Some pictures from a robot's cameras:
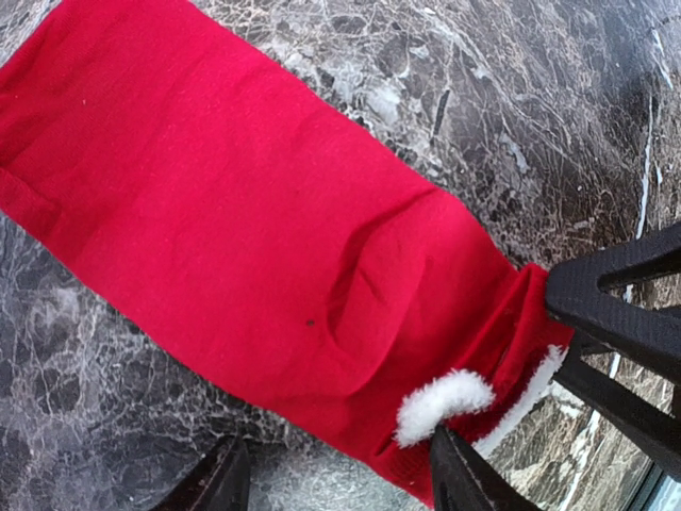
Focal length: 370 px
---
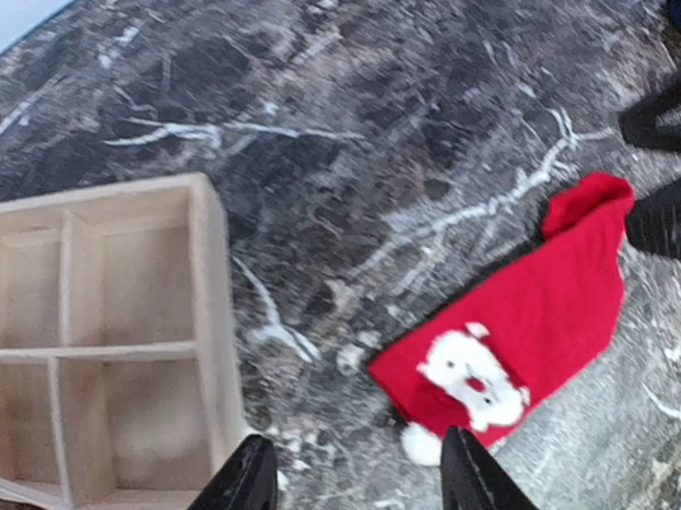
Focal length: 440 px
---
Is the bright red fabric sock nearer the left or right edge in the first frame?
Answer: left
